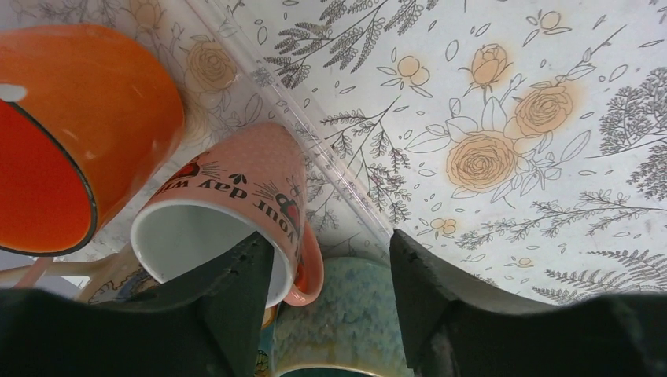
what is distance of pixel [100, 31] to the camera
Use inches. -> 6.5 inches
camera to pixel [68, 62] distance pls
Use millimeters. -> 132 millimeters
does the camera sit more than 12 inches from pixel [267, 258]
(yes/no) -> No
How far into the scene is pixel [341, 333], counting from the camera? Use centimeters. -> 19.3 centimeters
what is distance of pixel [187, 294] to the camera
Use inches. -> 3.0 inches
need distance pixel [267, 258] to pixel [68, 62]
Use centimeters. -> 11.0 centimeters
